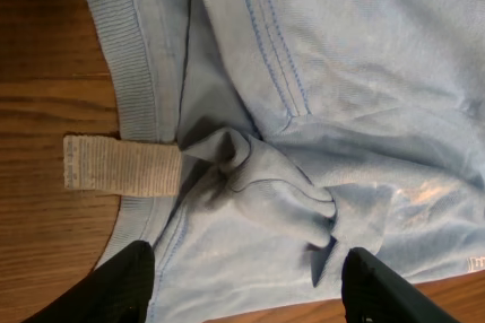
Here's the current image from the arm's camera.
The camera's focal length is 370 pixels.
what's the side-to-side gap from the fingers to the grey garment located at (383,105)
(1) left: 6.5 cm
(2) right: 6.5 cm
2
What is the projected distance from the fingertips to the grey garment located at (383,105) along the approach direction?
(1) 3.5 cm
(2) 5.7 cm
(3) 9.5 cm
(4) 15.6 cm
3
